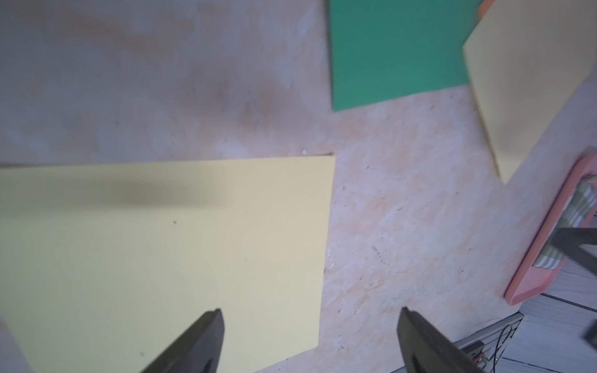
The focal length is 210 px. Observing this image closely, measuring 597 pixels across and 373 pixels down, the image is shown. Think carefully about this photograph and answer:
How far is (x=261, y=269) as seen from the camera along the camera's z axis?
154 millimetres

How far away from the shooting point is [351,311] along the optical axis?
0.718ft

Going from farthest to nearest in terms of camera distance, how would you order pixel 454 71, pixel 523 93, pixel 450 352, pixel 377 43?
pixel 523 93
pixel 454 71
pixel 377 43
pixel 450 352

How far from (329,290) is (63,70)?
21.0cm

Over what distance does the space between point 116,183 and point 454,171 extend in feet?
0.892

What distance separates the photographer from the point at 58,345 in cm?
11.7

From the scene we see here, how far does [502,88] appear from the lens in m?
0.202

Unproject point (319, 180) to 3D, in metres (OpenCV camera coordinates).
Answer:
(0.015, -0.003, 0.151)

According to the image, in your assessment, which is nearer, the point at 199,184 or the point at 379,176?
the point at 199,184

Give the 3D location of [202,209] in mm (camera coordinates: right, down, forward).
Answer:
(-56, 13, 125)

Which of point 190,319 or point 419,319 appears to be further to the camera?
point 190,319

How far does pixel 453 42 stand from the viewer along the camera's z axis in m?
0.160

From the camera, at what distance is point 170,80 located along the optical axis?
10.1cm

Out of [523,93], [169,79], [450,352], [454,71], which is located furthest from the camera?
[523,93]

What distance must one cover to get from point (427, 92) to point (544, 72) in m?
0.175

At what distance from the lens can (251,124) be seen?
0.121 meters

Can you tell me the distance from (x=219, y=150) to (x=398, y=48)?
13.2 cm

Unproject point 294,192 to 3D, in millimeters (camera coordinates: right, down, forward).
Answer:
(-2, 4, 146)

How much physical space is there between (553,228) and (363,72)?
50.3 cm

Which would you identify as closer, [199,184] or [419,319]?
[419,319]

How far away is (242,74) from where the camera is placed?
0.112 m

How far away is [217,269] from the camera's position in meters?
0.140

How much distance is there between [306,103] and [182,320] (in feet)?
0.512
